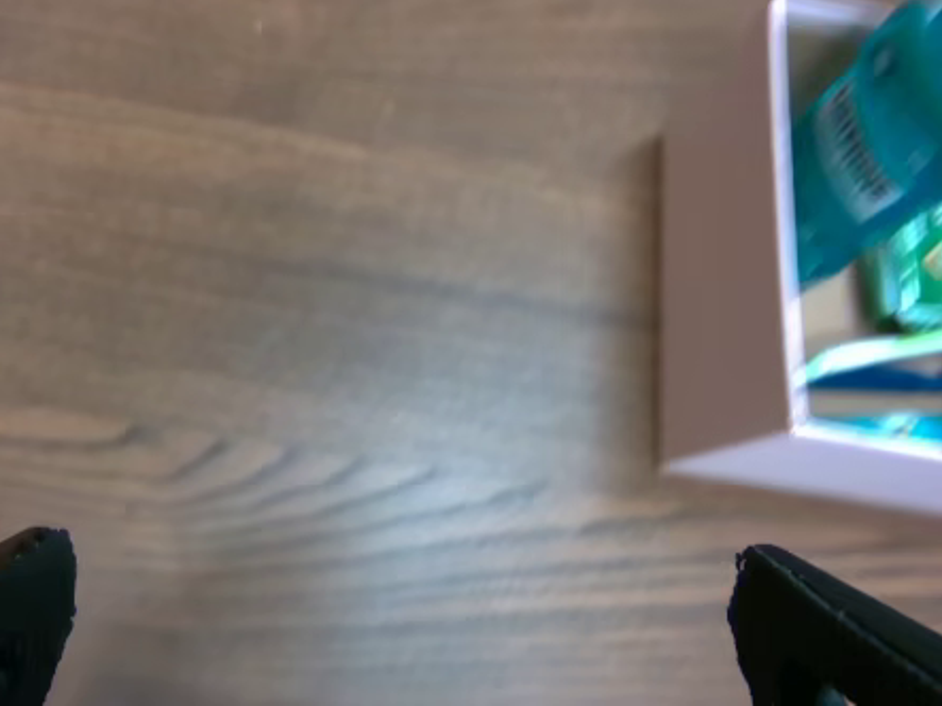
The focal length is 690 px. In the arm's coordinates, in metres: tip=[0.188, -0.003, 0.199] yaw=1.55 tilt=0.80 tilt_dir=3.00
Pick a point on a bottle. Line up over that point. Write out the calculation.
Bottle: pixel (923, 130)
Going straight down, the gripper lands at: (337, 566)
Gap right in the picture ≈ 0.205 m
Gap up in the picture ≈ 0.151 m
Picture right, in the arm's axes = (cos(yaw), sin(yaw)) = (cos(1.55), sin(1.55)) = (0.021, 1.000)
Picture up, in the arm's axes = (-sin(yaw), cos(yaw)) = (-1.000, 0.021)
Move = gap right × picture right + gap up × picture up = 0.205 × (0.021, 1.000) + 0.151 × (-1.000, 0.021) = (-0.147, 0.208) m
Target = tip + move = (0.188, -0.003) + (-0.147, 0.208) = (0.041, 0.205) m
Length of the move = √((-0.147)² + 0.208²) = 0.255 m
Lined up before the move (within 0.02 m)? 0.255 ≥ 0.02, so no
